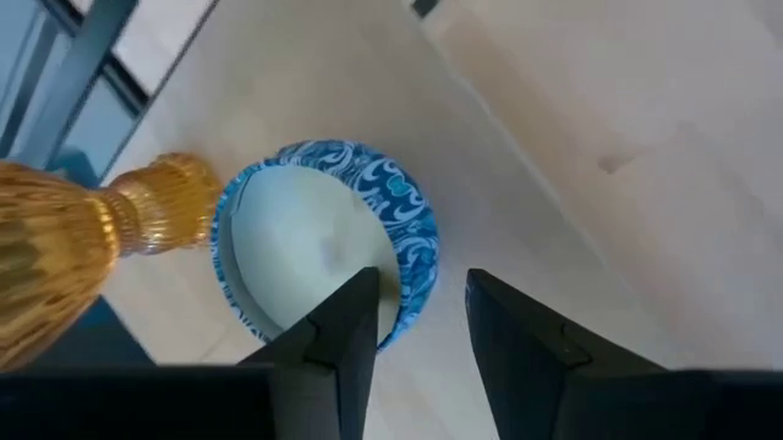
Q1. What planar move lines the claw up with the small blue-patterned round holder at (327, 249), no forward motion?
A1. 29 mm to the left / 5 mm up

Q2. how far ahead of the gripper tips is the small blue-patterned round holder at (327, 249) along its axis
A2. 12 mm

